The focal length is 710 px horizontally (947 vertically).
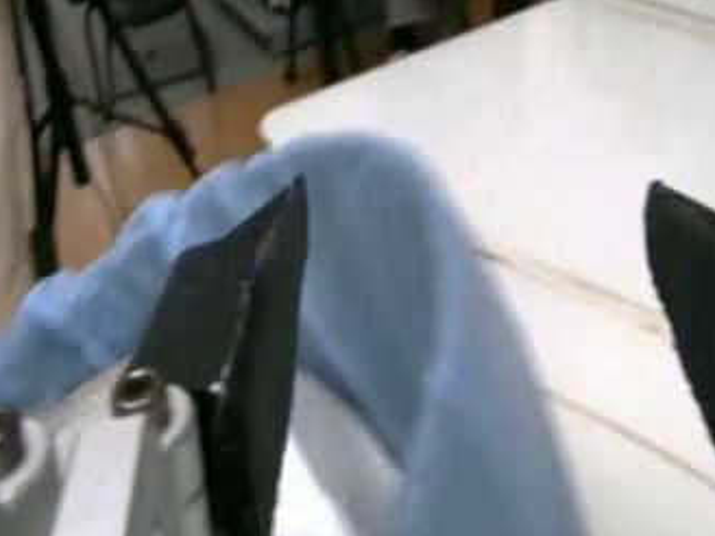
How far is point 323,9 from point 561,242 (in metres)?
1.827

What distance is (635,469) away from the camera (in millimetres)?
336

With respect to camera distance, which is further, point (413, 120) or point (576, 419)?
point (413, 120)

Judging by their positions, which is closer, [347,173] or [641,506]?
[347,173]

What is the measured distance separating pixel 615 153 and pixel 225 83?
2.460 meters

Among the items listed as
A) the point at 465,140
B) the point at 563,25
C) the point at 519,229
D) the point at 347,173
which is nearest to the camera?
the point at 347,173

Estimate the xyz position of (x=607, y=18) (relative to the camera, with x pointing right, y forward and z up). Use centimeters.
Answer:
(26.3, 71.8, 19.7)

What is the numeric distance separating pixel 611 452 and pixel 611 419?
0.017 metres

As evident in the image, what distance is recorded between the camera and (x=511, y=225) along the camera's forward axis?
0.492m

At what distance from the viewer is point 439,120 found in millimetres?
619

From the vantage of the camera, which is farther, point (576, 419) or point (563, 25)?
point (563, 25)

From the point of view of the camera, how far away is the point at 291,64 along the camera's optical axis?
9.055ft

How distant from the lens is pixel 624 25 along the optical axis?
2.294ft

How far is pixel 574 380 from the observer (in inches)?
15.07

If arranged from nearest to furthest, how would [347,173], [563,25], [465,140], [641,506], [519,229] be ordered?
[347,173] → [641,506] → [519,229] → [465,140] → [563,25]

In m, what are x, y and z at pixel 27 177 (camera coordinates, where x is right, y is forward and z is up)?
(-0.528, 1.164, 0.111)

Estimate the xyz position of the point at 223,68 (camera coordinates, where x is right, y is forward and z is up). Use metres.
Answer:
(-0.548, 2.936, 0.622)

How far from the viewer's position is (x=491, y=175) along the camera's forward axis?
0.542 meters

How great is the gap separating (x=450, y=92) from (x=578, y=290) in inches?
10.30

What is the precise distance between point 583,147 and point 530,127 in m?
0.052

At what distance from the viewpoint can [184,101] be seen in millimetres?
2786

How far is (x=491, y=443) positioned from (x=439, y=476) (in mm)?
18

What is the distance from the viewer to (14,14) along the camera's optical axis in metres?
1.093
